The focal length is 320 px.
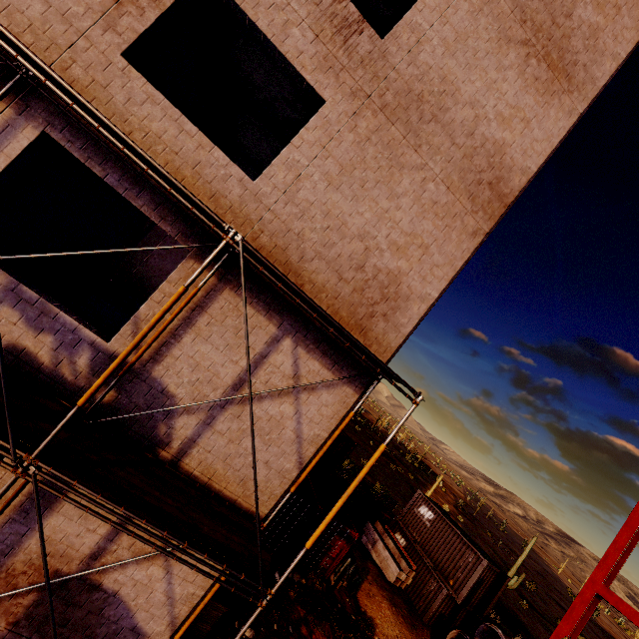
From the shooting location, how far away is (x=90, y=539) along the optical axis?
5.92 meters

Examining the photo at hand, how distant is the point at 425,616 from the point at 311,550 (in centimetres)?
852

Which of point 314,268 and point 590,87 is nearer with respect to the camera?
point 314,268

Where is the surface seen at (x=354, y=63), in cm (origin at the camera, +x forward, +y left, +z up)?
(643, -71, 516)

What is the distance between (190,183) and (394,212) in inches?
163

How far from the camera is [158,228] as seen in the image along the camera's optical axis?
16547mm

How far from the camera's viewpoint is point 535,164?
7719mm

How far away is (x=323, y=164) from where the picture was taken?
6.44 meters

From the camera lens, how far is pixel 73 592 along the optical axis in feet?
19.4

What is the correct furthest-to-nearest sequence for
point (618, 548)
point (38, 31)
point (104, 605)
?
1. point (618, 548)
2. point (104, 605)
3. point (38, 31)

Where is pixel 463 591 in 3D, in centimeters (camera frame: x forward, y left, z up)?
(1689, -763, -1438)

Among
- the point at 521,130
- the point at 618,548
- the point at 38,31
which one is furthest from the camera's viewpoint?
the point at 618,548

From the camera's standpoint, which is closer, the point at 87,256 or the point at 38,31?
the point at 38,31

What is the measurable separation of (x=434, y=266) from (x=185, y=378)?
5809 mm

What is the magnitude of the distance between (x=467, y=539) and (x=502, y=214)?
19522 mm

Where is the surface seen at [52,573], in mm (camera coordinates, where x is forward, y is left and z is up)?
(5809, 4856, -4620)

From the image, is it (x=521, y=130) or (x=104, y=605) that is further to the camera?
(x=521, y=130)

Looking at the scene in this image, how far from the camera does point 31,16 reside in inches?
200

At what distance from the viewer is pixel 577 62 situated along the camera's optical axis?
779 cm

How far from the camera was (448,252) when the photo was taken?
7.32m

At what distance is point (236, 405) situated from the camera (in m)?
6.39

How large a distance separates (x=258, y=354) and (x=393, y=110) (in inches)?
230

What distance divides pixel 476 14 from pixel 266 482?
437 inches
